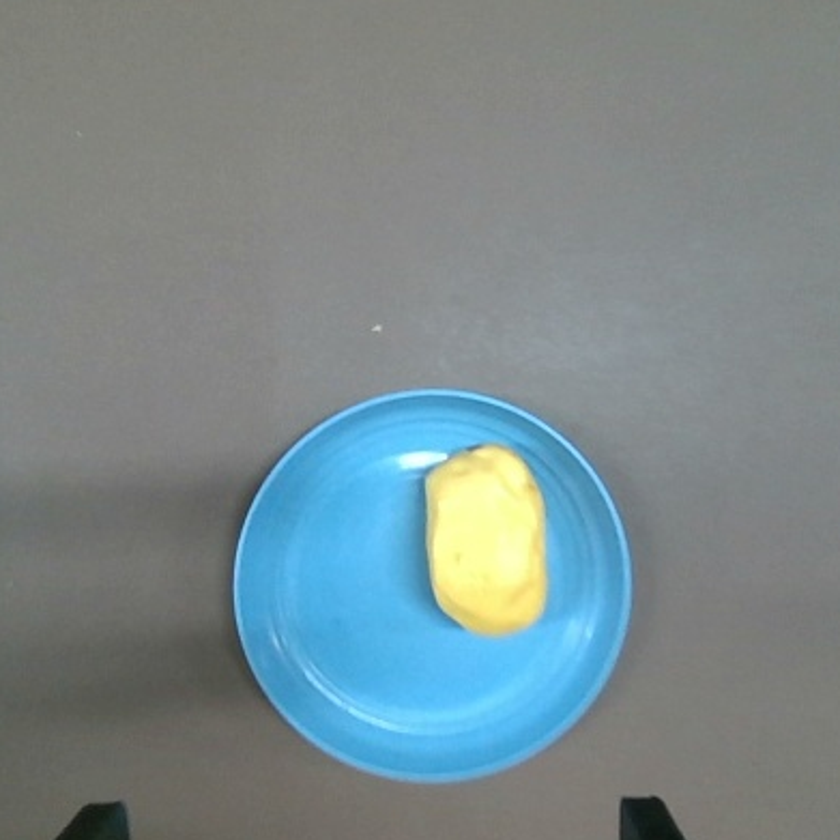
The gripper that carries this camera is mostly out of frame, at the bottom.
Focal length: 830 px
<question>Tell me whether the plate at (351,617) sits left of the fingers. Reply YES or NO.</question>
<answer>YES</answer>
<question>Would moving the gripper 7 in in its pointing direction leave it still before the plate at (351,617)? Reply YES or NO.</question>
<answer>YES</answer>
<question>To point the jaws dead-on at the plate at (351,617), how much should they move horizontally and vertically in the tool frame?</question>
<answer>left: 1.1 in; down: 1.0 in</answer>
